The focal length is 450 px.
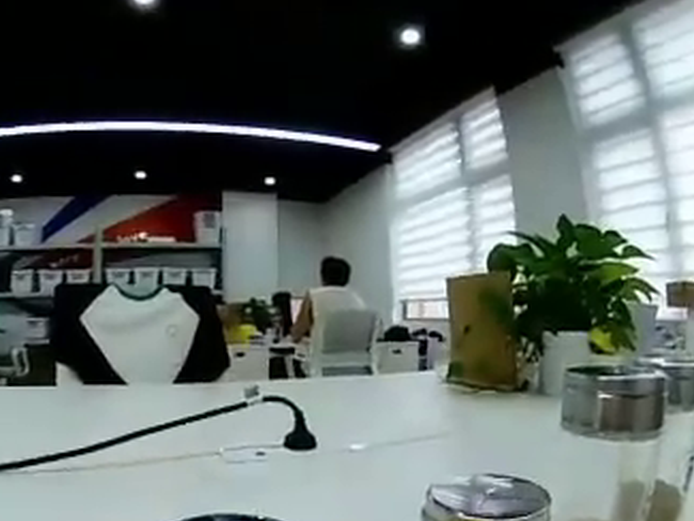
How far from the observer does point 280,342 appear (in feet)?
9.763

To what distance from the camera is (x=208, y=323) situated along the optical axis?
1157 mm

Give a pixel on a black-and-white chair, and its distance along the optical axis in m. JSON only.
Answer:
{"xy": [142, 334], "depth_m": 1.033}

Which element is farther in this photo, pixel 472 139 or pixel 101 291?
pixel 472 139

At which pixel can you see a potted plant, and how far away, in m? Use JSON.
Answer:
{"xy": [579, 289], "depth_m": 0.817}

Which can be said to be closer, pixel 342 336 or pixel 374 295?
pixel 342 336

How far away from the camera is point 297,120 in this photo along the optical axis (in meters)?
4.281

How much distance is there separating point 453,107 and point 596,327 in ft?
10.432

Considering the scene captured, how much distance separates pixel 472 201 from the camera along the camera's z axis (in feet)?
11.561

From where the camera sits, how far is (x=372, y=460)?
1.410ft

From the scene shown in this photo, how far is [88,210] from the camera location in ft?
15.069

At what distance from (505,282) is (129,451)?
2.551 ft

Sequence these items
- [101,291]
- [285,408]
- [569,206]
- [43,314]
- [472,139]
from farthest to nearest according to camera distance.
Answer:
[43,314] → [472,139] → [569,206] → [101,291] → [285,408]

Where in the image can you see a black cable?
[50,455]

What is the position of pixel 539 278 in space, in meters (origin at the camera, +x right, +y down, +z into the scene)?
(0.390, 0.020, 0.850)

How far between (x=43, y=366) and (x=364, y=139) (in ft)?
13.064

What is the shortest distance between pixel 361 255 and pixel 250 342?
2409 mm

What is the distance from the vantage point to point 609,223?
234.2 centimetres

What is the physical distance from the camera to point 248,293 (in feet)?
16.595

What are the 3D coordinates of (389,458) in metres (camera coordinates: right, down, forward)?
(0.052, 0.203, 0.440)
